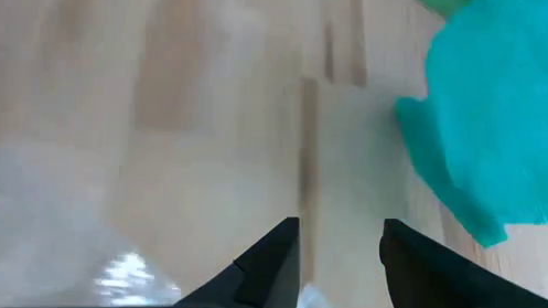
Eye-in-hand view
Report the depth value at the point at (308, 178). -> 7.6 inches
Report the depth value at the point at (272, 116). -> 7.9 inches
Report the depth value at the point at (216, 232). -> 6.8 inches
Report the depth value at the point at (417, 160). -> 8.2 inches
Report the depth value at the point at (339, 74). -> 8.7 inches
